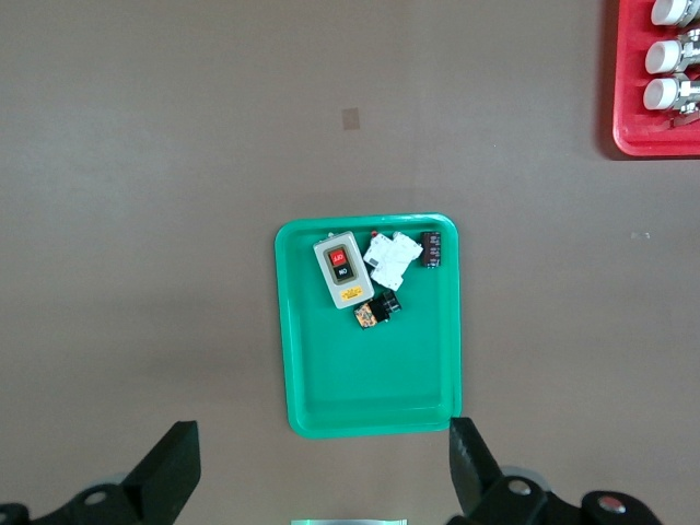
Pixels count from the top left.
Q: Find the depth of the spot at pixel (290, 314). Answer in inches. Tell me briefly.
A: Maybe 24.5 inches.
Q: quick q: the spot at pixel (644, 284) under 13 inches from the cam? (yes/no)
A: no
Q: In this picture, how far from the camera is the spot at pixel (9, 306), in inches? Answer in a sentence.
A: The spot at pixel (9, 306) sits about 24.9 inches away.
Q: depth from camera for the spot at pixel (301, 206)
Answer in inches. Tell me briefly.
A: Roughly 24.5 inches from the viewpoint.
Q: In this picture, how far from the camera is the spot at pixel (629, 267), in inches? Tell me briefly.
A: Around 25.6 inches.
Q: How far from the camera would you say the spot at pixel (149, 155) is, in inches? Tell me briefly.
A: 23.9 inches or so.
